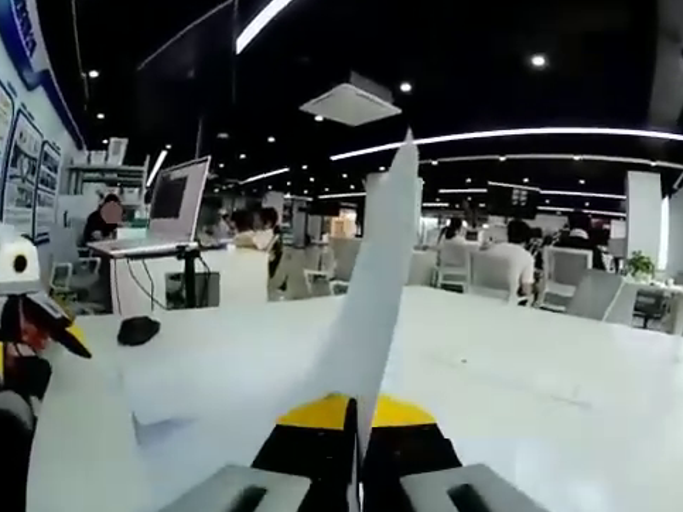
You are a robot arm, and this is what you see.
How far apart, point to point, are the surface at <434, 391> and the surface at <395, 388>?
[A] 0.4 feet
[B] 1.5 feet
[C] 0.7 feet
[D] 0.2 feet
-> D
For this image, determine the depth of the surface at <310, 191>.
[A] 18.7 feet
[B] 11.7 feet
-> A
i need the depth for the surface at <395, 388>
[A] 4.0 feet
[B] 2.2 feet
[C] 1.2 feet
-> C
